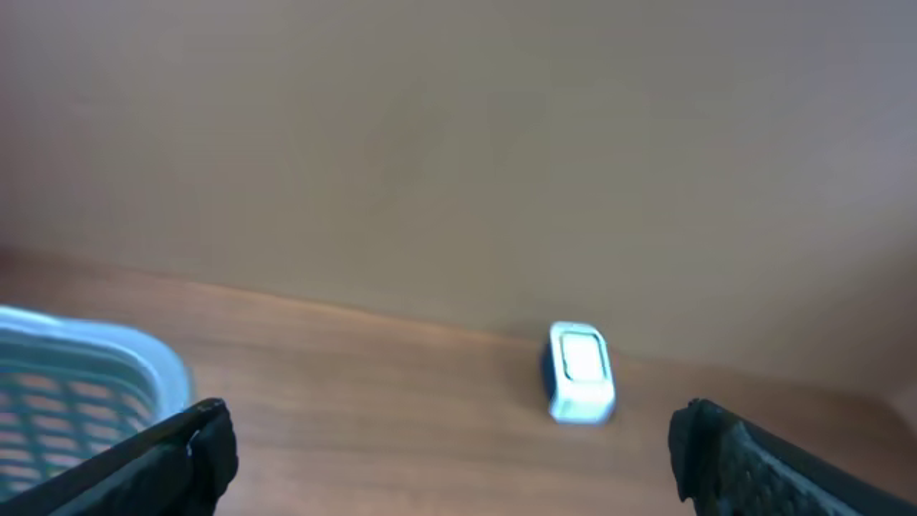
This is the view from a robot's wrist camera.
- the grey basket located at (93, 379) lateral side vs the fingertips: left
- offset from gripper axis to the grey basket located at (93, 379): left 0.240 m, down 0.132 m
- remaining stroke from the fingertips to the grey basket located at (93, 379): 0.166 m
